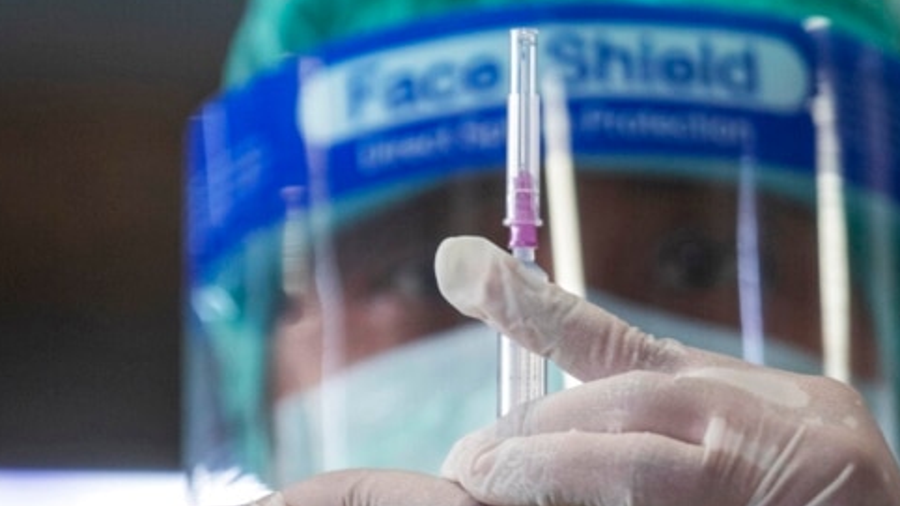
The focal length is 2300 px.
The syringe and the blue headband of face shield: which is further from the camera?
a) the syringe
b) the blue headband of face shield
b)

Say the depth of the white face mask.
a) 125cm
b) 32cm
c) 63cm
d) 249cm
c)

